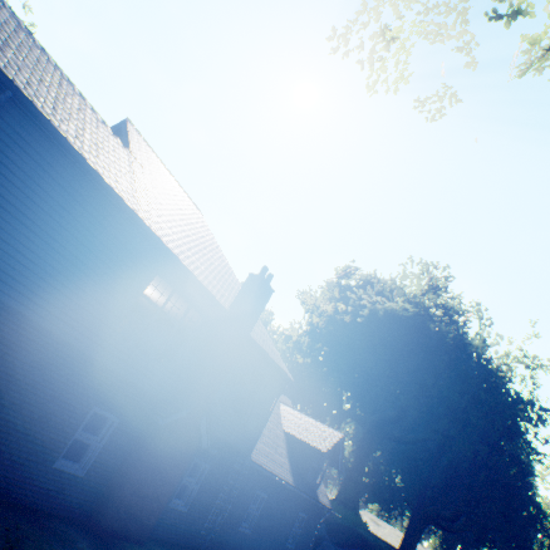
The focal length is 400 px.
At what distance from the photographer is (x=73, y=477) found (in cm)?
1044

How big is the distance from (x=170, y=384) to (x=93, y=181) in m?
6.67

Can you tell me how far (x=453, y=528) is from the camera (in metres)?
58.8

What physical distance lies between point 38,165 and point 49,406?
5670mm

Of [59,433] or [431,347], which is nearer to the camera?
[59,433]

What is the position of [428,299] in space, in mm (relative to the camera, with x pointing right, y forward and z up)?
(16846, 46744, -2494)

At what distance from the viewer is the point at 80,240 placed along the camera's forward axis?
9.20 m

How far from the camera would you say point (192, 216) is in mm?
16462

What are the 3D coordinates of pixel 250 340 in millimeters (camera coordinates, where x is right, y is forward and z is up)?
(-950, 14740, -2325)

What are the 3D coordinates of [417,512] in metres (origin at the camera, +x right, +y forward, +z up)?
(11.61, 36.48, -19.58)

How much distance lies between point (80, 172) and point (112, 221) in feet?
4.71

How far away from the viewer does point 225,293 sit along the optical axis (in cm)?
1461

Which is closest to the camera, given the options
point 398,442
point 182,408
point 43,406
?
point 43,406

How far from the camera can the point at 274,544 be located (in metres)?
19.9

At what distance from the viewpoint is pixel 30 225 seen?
8214 millimetres

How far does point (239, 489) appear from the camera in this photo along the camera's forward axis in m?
16.7

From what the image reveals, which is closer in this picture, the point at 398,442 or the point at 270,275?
the point at 270,275

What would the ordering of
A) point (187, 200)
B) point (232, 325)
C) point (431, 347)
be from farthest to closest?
point (431, 347), point (187, 200), point (232, 325)

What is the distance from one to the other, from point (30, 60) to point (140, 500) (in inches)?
468

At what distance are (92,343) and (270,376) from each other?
337 inches

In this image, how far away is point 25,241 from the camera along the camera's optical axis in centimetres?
821

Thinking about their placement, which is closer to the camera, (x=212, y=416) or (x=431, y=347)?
(x=212, y=416)

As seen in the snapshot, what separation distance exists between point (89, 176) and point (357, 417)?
5194 cm
